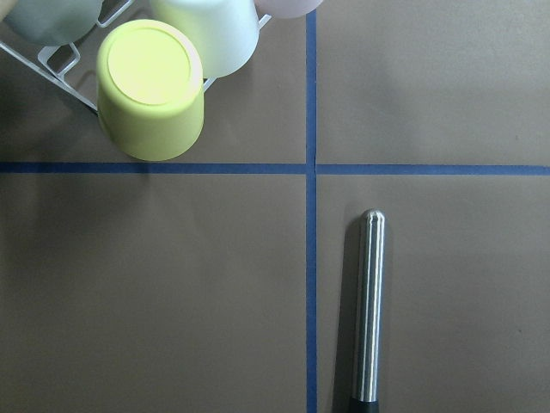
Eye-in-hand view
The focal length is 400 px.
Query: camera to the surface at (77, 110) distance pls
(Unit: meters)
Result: It's roughly 0.37 m from the lens.
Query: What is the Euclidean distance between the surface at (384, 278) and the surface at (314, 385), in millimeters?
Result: ~121 mm
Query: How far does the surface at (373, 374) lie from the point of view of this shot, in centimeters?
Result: Roughly 36 cm from the viewpoint.
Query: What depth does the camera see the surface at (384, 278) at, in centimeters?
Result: Approximately 39 cm.
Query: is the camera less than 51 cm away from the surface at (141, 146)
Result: yes
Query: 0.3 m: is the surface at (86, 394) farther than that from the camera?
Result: yes
